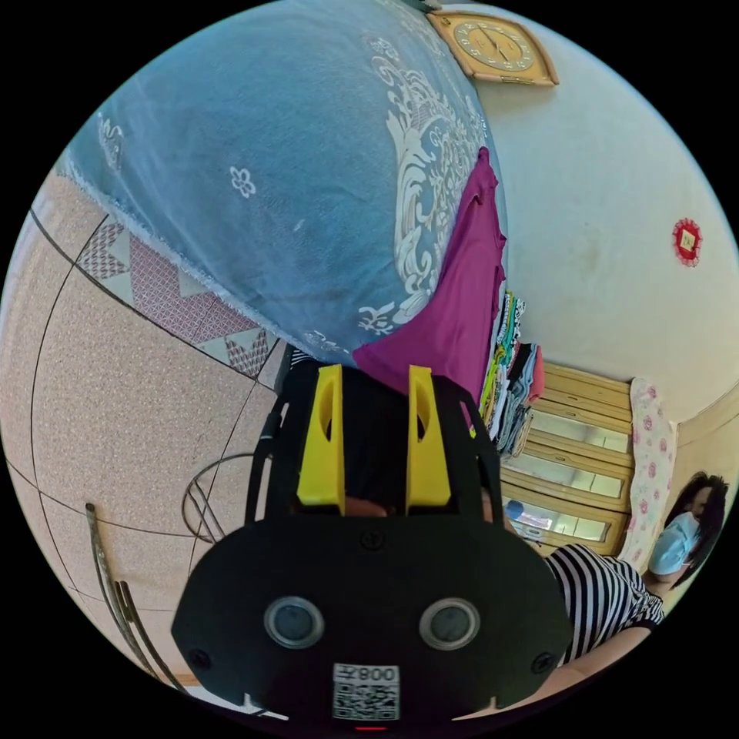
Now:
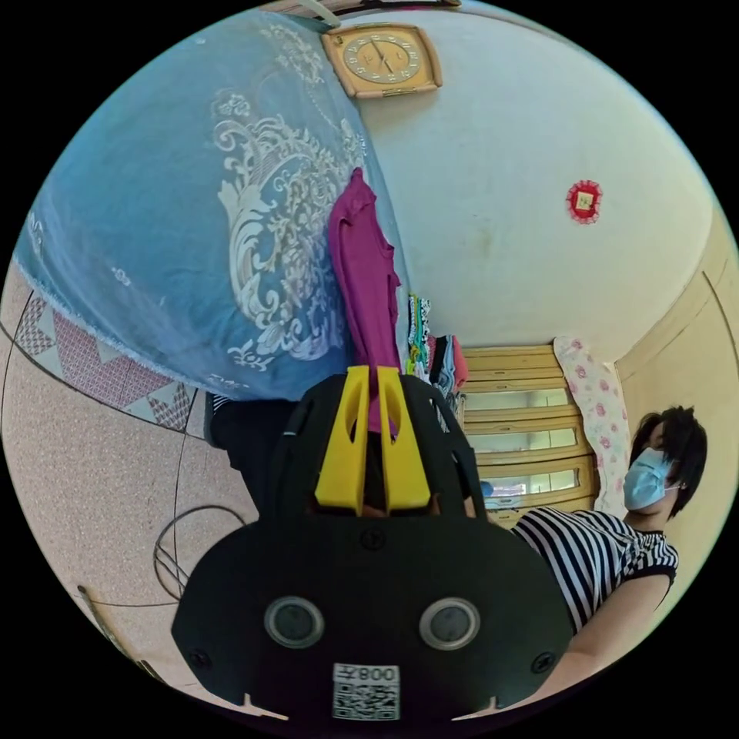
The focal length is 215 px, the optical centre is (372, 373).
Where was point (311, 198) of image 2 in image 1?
[454, 165]
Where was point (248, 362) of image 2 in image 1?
[375, 328]
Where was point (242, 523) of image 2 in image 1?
hidden
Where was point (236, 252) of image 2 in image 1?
[403, 192]
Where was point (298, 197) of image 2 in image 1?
[447, 159]
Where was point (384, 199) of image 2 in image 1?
[500, 187]
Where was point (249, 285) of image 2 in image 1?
[410, 237]
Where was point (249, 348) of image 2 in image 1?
[387, 312]
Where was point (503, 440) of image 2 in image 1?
[554, 469]
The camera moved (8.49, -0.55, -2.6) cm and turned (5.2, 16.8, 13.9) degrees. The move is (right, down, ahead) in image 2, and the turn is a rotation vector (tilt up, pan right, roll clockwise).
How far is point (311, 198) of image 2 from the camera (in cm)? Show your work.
In image 1: (454, 165)
Lens distortion: too large to triangulate
Depth by eye: about 29.6 cm
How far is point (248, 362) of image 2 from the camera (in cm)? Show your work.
In image 1: (375, 328)
Lens distortion: too large to triangulate
Depth by eye: about 24.5 cm
